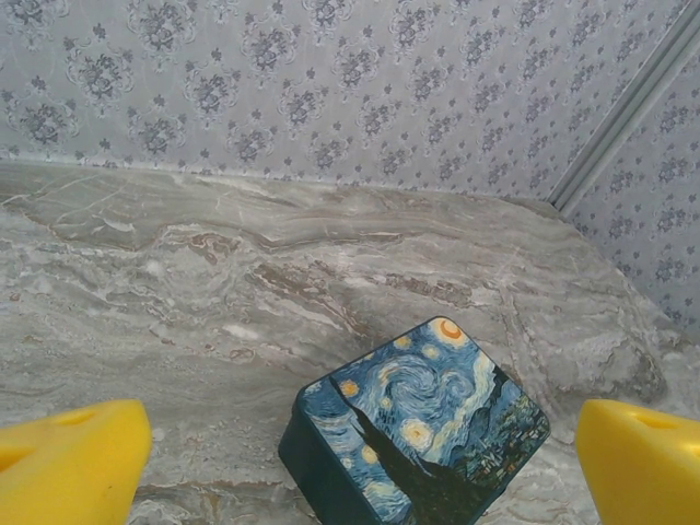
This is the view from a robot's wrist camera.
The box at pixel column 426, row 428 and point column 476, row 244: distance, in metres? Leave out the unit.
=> 0.404
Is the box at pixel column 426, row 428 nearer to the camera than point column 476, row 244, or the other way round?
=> box at pixel column 426, row 428
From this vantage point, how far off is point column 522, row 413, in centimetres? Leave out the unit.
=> 33.7
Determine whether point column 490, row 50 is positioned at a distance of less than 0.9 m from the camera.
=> Yep
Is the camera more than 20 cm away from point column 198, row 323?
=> Yep
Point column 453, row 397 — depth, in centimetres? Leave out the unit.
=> 32.7
